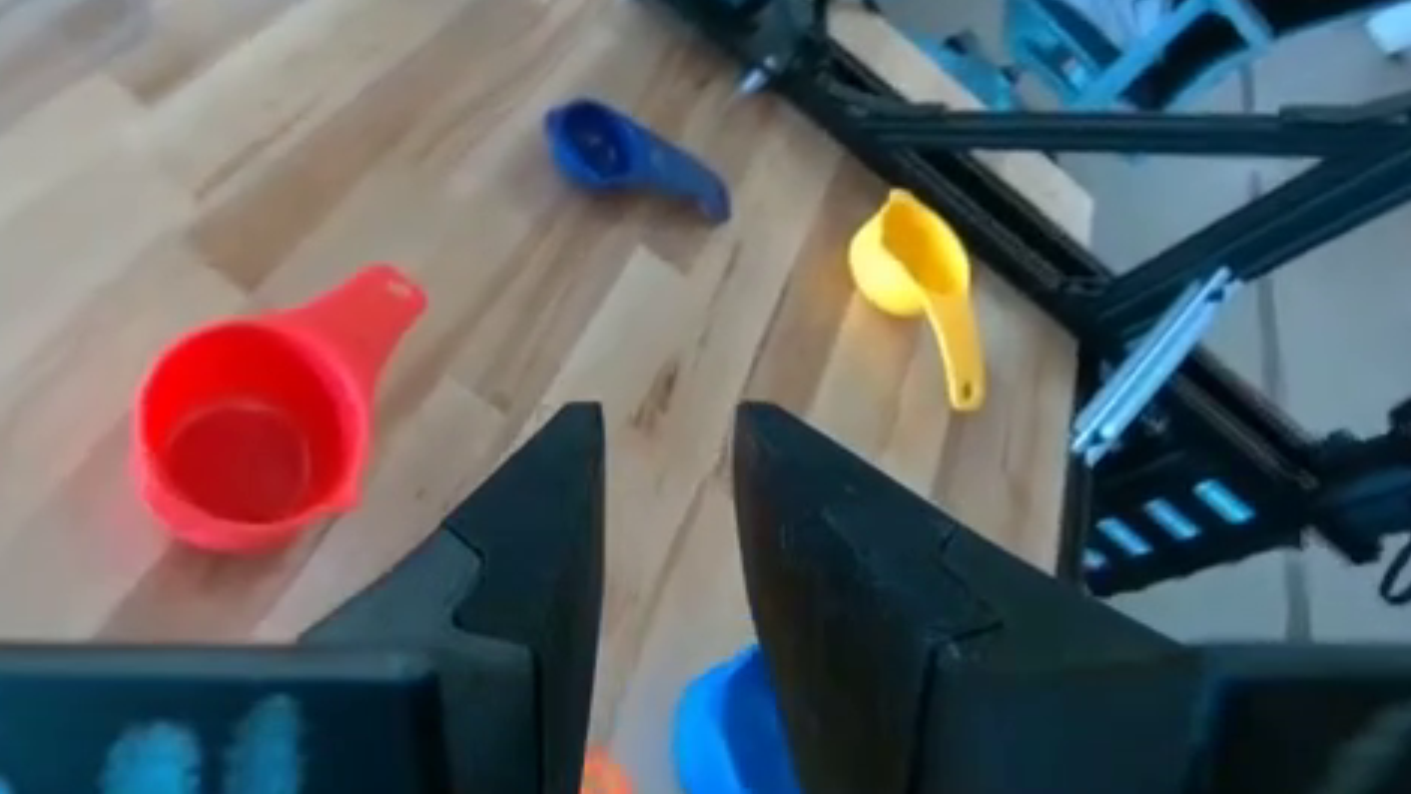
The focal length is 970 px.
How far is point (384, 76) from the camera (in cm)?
51.6
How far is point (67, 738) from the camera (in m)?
0.036
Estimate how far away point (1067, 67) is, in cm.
204.7
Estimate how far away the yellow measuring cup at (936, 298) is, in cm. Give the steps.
Actual size ≈ 10.6 cm
Edges: (873, 219), (981, 354)
Size in the image = √((981 - 873)² + (354 - 219)²) = 173 px
Distance from the camera = focal length · actual size / size in the image = 970 · 10.6 / 173 = 59.4 cm
